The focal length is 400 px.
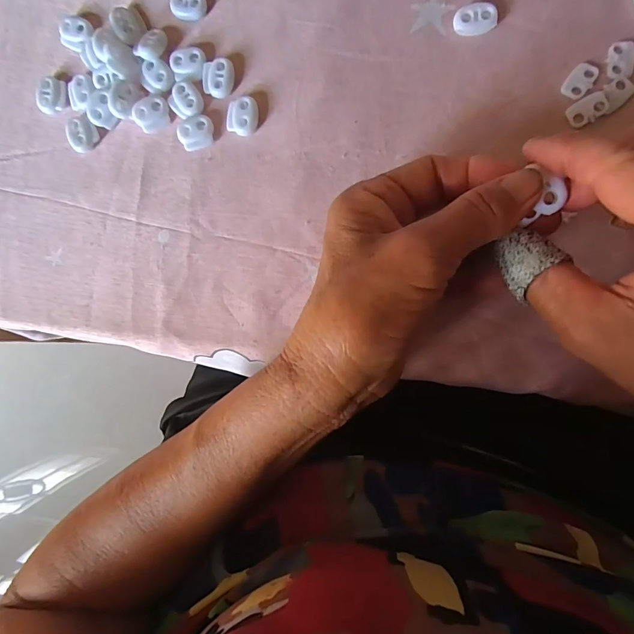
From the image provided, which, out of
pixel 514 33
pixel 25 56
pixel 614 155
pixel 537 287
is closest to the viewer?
pixel 614 155

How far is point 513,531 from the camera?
189mm

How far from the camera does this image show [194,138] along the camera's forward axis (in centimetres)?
24.1

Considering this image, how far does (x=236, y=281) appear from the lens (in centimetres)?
24.4

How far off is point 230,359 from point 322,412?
11.2 cm

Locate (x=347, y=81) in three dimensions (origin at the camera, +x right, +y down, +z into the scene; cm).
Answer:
(1.7, -13.5, 23.1)

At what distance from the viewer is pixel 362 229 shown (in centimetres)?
16.8

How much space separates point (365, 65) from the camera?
9.05 inches

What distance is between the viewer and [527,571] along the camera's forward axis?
17.0cm

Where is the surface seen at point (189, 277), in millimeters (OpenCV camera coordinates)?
(-79, -24, 249)

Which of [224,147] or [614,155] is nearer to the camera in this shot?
[614,155]

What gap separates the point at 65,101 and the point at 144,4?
0.257 ft

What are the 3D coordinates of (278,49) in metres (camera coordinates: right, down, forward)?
(-0.023, -0.158, 0.238)

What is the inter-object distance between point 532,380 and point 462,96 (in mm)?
160

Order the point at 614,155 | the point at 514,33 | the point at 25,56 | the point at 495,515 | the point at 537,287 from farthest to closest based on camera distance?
the point at 25,56 → the point at 514,33 → the point at 495,515 → the point at 537,287 → the point at 614,155

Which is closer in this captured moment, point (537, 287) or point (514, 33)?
point (537, 287)

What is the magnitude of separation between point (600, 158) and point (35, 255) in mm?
309

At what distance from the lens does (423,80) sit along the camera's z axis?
0.737ft

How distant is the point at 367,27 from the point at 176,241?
0.546 ft

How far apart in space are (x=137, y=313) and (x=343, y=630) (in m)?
0.203

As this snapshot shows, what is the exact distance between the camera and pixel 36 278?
26.4 cm

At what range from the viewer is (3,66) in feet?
0.859

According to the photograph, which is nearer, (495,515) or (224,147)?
(495,515)
